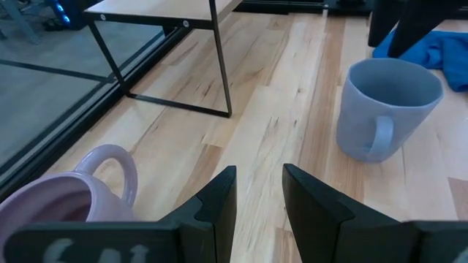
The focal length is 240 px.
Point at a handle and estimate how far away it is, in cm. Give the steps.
Location: (384, 123)
Edge pixels: (377, 157), (387, 116)
Size in pixels = sqrt((387 - 377)^2 + (157 - 116)^2) = 42 px
Physical size ≈ 4.1 cm
Distance = focal length * physical size / size in pixels = 240 * 4.1 / 42 = 23.4 cm
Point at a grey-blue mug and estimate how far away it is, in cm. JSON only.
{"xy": [392, 95], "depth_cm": 28.3}
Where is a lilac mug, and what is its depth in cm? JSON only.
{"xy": [67, 196], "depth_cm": 19.5}
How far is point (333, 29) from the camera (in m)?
0.534
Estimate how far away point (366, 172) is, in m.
0.283
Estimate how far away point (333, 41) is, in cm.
49.8
